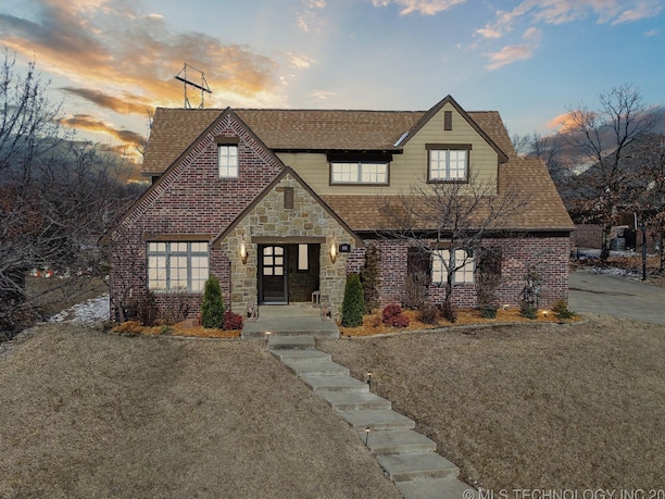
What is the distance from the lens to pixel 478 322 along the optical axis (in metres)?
14.5

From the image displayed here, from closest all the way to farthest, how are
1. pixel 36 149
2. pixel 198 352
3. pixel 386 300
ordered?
1. pixel 36 149
2. pixel 198 352
3. pixel 386 300

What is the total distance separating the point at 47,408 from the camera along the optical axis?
8.37 metres

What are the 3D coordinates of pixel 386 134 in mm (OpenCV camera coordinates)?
(2524, -5402, 19506)

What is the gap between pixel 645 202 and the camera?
30281 millimetres

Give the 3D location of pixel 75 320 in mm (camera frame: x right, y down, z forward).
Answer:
(-9593, 2635, 15688)

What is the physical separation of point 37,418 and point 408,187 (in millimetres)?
14486

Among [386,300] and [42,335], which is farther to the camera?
[386,300]

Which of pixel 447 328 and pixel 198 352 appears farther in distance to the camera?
pixel 447 328

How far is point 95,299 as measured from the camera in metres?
20.3

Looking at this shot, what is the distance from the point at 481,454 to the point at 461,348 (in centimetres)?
489

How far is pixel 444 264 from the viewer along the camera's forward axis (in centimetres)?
1519

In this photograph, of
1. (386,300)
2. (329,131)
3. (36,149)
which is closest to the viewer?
(36,149)

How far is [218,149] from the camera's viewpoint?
15334 millimetres

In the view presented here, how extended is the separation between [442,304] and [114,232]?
12.1 meters

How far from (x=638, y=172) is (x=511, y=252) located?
70.1ft

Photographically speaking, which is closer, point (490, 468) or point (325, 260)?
point (490, 468)

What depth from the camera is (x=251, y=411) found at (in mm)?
8190

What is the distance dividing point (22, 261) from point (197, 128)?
13008 mm

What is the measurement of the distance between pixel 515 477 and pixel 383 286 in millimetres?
9935

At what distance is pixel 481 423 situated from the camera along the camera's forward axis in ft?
27.3

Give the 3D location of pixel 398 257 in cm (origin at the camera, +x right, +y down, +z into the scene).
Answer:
(261, 30, 1648)

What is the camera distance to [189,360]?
35.5 feet
